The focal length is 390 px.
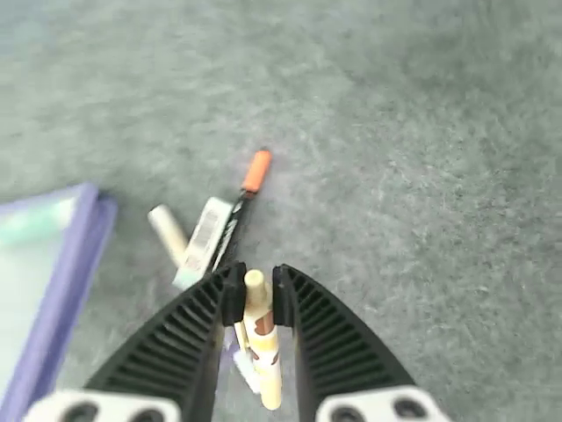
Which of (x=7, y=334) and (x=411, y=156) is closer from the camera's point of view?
(x=411, y=156)

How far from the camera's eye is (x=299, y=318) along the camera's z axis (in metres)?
0.10

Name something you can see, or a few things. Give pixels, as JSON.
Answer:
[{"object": "cream pen", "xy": [266, 360]}]

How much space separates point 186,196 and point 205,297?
174 mm

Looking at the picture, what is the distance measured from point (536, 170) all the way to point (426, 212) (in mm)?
68

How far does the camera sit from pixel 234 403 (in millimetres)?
276

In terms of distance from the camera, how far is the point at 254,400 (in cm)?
27.4

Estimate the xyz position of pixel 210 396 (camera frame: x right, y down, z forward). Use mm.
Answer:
(-18, 43, 92)

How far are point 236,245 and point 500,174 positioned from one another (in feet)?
0.56

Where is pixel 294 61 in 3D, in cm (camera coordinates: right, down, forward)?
(0.3, -9.7, 25.5)

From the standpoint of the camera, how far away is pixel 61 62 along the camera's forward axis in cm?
27.9

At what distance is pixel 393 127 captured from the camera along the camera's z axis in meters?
0.25

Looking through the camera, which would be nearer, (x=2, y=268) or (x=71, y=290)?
(x=71, y=290)

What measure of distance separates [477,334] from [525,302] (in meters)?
0.04

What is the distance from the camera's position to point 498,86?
9.38 inches

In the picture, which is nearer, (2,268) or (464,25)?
(464,25)

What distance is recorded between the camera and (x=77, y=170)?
283mm

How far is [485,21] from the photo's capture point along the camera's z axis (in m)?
0.24
